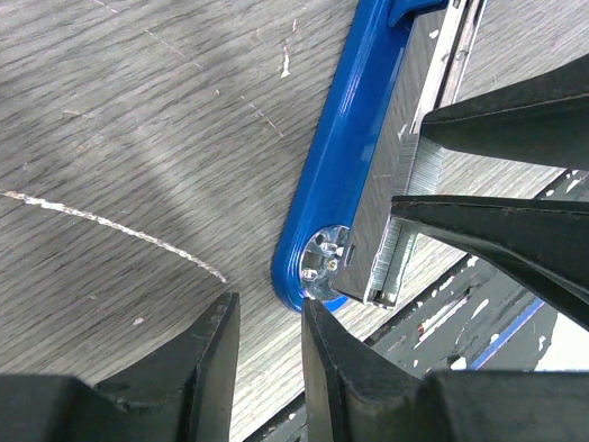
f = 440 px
* **fingertip plane to the silver channel seen at (x=437, y=52):** 0.051 m
* **the silver channel seen at (x=437, y=52) offset left or right:** right 0.052 m
